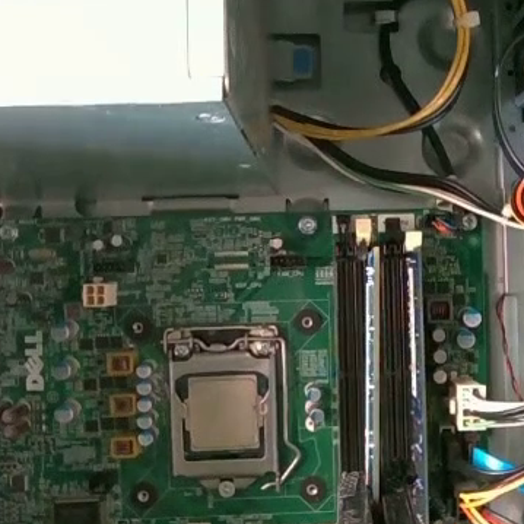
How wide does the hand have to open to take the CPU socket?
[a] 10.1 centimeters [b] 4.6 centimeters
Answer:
[b] 4.6 centimeters
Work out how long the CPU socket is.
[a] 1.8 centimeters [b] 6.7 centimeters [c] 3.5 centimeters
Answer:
[b] 6.7 centimeters
